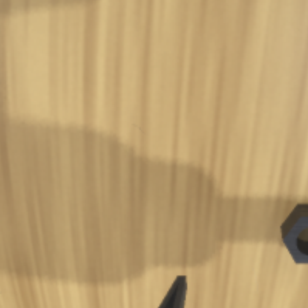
[INFO] camera proximity the spot at pixel (x=198, y=302) vs the spot at pixel (x=297, y=36): The spot at pixel (x=297, y=36)
[INFO] the spot at pixel (x=75, y=161) distance from viewpoint: 15.2 cm
[INFO] the spot at pixel (x=43, y=40) distance to camera: 13.9 cm
[INFO] the spot at pixel (x=96, y=95) camera depth: 14.2 cm
[INFO] the spot at pixel (x=189, y=259) depth (from camera): 15.7 cm
[INFO] depth reading for the spot at pixel (x=242, y=217): 14.7 cm
